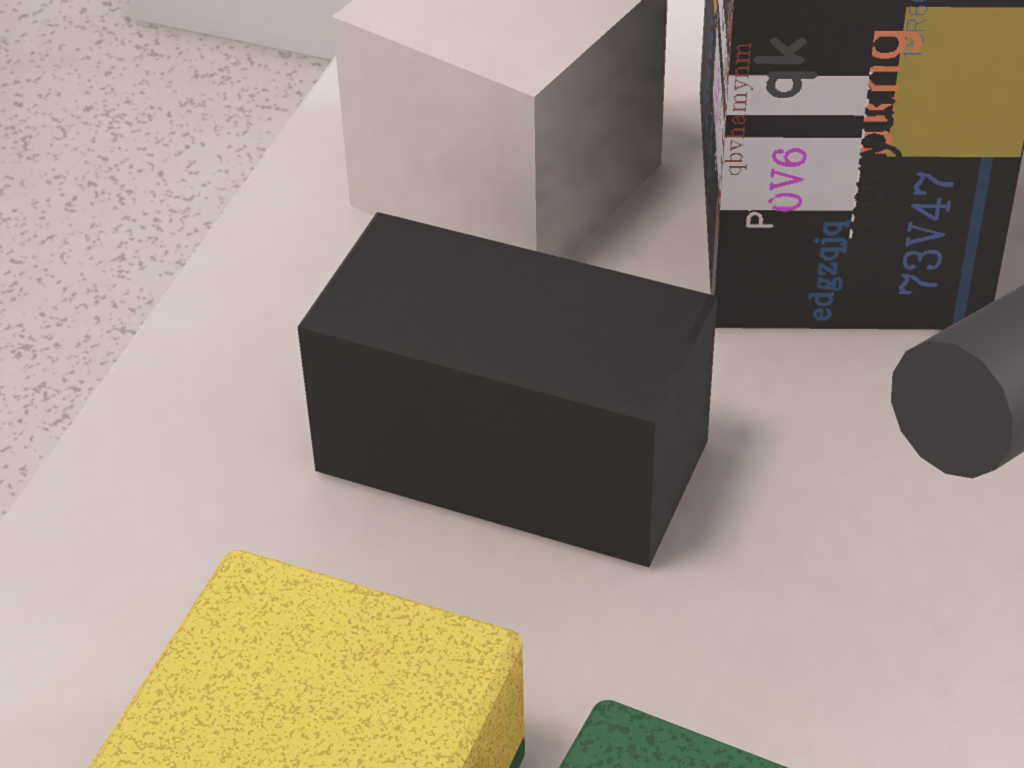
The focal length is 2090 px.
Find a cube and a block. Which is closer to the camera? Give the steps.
Cube: pixel (501, 112), depth ≈ 50.1 cm
Block: pixel (510, 385), depth ≈ 44.1 cm
Compare the depths: 44.1 < 50.1
Closer: block
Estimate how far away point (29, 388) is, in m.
1.848
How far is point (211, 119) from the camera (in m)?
2.122
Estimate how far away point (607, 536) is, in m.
0.462
